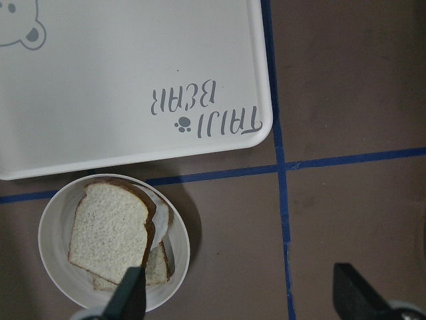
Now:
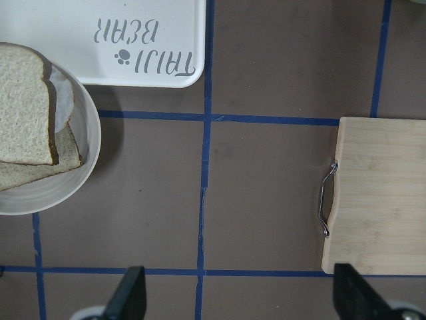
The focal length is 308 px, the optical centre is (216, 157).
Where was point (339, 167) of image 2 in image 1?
out of view
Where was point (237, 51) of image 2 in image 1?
[306, 89]
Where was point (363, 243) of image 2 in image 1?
out of view
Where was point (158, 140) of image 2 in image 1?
[231, 199]
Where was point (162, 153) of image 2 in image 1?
[236, 213]
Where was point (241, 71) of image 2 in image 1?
[313, 111]
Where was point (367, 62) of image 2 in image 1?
out of view
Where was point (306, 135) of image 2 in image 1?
[400, 169]
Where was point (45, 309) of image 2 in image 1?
out of view
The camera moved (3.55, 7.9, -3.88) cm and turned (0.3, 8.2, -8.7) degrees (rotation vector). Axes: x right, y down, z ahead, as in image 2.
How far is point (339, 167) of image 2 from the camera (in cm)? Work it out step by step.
Same point in image 1: out of view, so can't triangulate
Depth by eye: about 44.1 cm
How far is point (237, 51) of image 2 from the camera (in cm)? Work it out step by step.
Same point in image 1: (306, 89)
Lens distortion: small
Corrected for the turn = (306, 89) rotated by (-0.3, -8.2, 8.7) degrees = (269, 104)
Shift in y = 104 - 51 = 53 px
Pixels from centre = 104 - 157 = -53 px
Depth = (focal length * move down - pixels from centre * move ahead) / shift = (308 * 7.9 - (-53) * (-3.88)) / 53 = (2433.2 - 205.64) / 53 = 2227.56 / 53 = 42.0 cm
